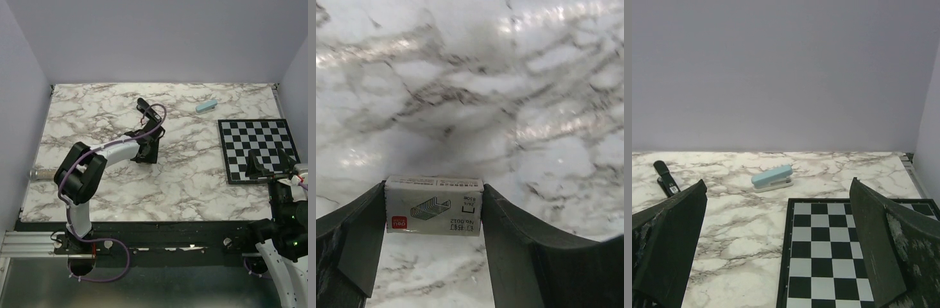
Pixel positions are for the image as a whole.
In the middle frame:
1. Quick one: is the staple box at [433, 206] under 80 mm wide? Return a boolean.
true
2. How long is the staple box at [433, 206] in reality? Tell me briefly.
close to 52 mm
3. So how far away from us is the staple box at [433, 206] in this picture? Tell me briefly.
Roughly 137 mm from the viewpoint.
